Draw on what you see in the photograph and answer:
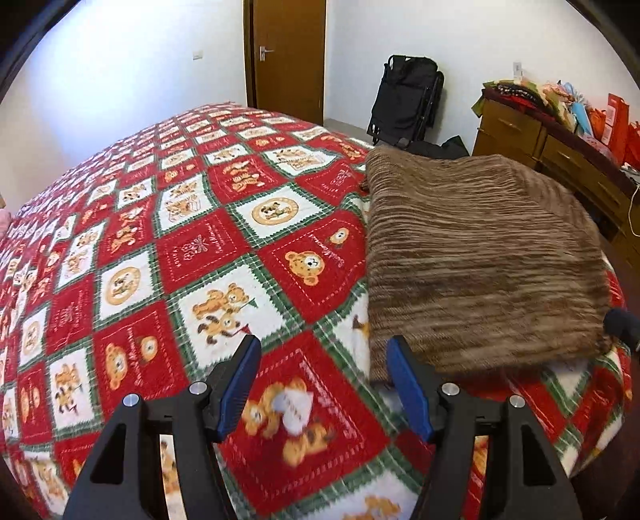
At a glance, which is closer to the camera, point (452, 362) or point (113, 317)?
point (452, 362)

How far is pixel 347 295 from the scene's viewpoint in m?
0.169

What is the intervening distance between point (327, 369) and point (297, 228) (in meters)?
0.141

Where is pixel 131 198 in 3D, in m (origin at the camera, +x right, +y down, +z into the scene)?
(-0.335, -0.135, 0.318)

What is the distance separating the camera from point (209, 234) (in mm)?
233

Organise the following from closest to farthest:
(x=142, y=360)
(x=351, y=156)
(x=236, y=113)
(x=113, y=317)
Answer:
1. (x=142, y=360)
2. (x=113, y=317)
3. (x=351, y=156)
4. (x=236, y=113)

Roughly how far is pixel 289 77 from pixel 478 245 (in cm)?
243.6

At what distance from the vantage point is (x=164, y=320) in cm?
16.2

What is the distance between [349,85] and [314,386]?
2.493 m

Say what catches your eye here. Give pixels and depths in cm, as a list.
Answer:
- red teddy-bear quilt (208,248): 21.8 cm

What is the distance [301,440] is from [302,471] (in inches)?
0.73

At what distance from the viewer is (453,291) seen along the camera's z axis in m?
0.120

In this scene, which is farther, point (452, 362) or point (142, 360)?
point (142, 360)

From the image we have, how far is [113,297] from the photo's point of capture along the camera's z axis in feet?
0.582

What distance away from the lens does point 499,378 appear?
0.101 meters

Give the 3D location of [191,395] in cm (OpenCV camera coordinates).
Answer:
(-4.5, 4.1, 6.7)

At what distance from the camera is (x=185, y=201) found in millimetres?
286

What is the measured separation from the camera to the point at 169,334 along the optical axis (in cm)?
15.4
